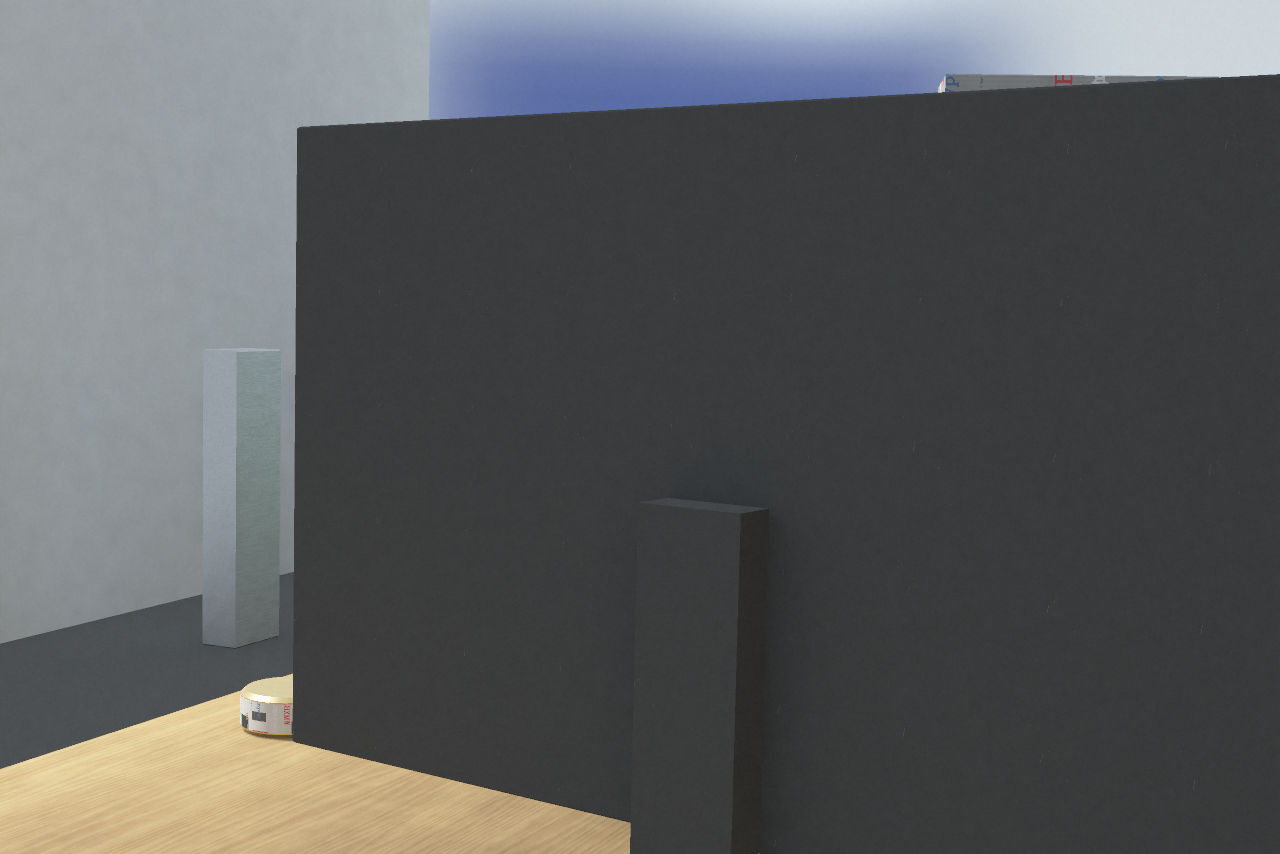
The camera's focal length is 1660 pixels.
Question: checking depth order, the point at (810, 634) or the point at (621, 838) nearer the camera?
Answer: the point at (810, 634)

Question: Could you check which is nearer to the camera, the point at (424, 113) or the point at (951, 837)?
Answer: the point at (951, 837)

Question: camera to the point at (1269, 199) distance pls
(Unit: m)
Answer: 0.626 m

